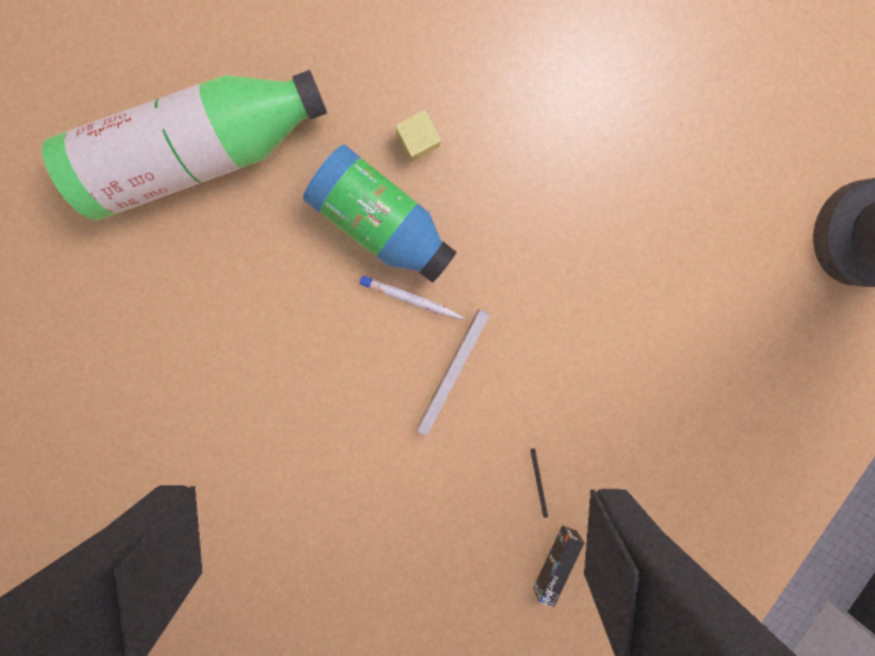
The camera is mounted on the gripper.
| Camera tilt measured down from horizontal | 82° |
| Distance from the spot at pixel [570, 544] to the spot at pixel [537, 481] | 6 centimetres |
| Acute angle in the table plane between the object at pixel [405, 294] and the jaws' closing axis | 20° |
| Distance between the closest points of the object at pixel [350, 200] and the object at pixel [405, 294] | 2 centimetres |
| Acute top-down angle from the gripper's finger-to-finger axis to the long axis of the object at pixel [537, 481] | 77° |
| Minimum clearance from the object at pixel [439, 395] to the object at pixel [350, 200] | 4 centimetres |
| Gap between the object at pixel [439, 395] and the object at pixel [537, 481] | 9 centimetres |
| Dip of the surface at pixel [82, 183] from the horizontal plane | 24° |
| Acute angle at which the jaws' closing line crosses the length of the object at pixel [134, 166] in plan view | 22° |
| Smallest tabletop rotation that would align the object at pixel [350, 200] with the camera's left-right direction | 38° |
